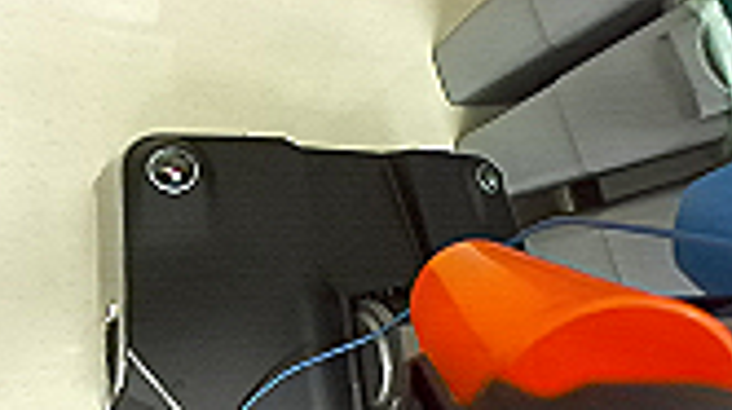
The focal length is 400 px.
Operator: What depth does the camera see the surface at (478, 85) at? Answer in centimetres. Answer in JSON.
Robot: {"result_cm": 105.4}
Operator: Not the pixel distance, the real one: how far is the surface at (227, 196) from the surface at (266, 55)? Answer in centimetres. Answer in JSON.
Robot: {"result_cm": 54.2}
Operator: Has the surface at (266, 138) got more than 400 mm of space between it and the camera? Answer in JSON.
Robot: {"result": true}
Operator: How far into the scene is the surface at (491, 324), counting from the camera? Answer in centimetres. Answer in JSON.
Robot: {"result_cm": 12.7}
